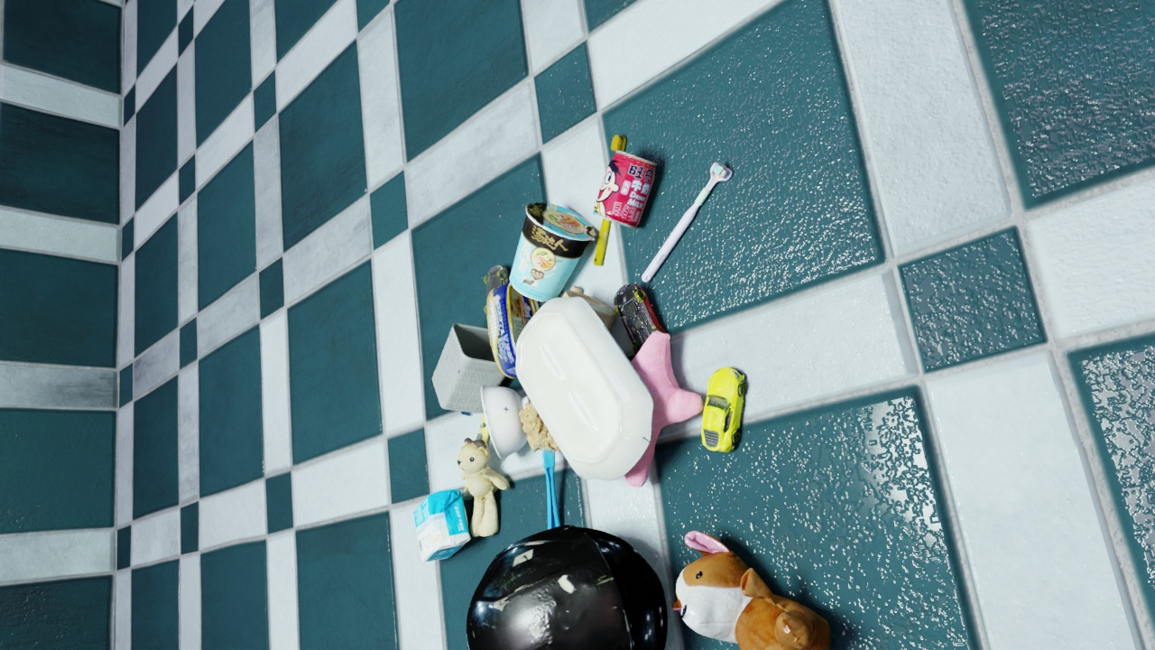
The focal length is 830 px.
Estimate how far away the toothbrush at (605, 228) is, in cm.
119.6
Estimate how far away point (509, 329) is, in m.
1.244
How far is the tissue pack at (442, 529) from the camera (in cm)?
133.8
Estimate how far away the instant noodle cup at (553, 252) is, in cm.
121.9
